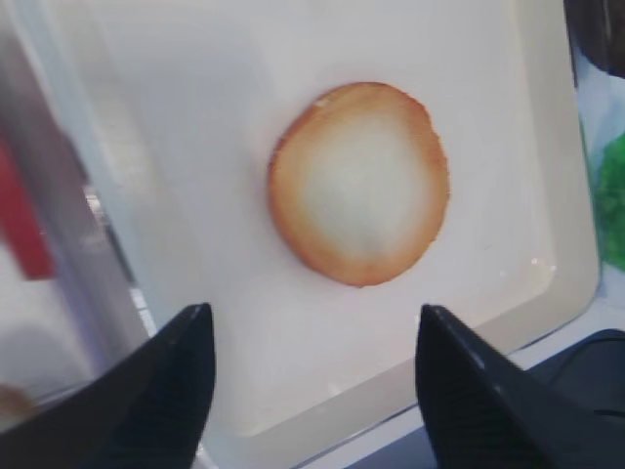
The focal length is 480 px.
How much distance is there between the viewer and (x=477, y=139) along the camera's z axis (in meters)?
0.271

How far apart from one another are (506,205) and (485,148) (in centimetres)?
3.8

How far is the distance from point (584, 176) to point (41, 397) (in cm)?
29.5

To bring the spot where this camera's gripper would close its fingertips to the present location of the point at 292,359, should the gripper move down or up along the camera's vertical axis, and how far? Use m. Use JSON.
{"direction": "down", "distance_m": 0.047}

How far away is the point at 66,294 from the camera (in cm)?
20.2

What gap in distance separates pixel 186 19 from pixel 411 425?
247 mm

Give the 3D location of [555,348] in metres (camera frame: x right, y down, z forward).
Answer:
(0.157, 0.088, 0.313)

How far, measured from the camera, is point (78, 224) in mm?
198

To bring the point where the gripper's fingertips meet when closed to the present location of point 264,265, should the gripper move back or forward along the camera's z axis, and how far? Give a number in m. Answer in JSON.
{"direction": "forward", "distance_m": 0.112}

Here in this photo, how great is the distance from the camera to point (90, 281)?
0.204 meters

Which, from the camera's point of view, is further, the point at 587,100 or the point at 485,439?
the point at 587,100

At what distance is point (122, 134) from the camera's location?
7.87 inches

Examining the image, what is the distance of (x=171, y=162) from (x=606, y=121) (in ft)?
0.877

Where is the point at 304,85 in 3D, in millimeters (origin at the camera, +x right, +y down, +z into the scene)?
(-5, -60, 227)

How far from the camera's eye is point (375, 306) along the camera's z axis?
260mm

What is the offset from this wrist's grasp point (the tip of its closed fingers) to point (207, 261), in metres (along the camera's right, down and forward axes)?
(-0.050, -0.005, 0.102)

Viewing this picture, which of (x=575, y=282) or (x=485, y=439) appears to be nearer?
(x=485, y=439)

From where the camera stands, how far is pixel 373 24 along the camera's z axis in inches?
9.30

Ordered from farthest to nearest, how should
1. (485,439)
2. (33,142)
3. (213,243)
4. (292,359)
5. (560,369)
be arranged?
1. (560,369)
2. (292,359)
3. (213,243)
4. (33,142)
5. (485,439)

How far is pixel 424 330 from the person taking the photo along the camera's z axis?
0.369ft

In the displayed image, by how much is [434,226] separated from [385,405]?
99 millimetres

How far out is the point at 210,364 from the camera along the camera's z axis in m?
0.115

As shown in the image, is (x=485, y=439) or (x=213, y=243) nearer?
(x=485, y=439)

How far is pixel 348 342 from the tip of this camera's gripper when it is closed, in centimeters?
14.3

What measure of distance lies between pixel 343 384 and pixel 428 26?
0.636 ft

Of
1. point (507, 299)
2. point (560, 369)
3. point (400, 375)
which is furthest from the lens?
point (560, 369)

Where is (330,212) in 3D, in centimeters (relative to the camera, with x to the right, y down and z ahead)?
(0.8, 0.0, 23.9)
